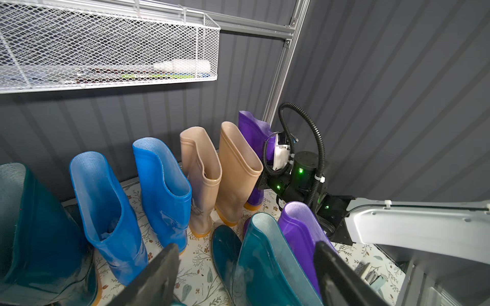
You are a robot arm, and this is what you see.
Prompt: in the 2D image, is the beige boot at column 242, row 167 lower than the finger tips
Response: no

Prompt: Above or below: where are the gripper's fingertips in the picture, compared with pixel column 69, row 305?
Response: above

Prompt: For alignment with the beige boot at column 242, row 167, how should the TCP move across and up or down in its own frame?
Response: left 0.005 metres; down 0.104 metres

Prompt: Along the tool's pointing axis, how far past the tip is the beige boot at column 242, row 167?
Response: about 0.251 metres

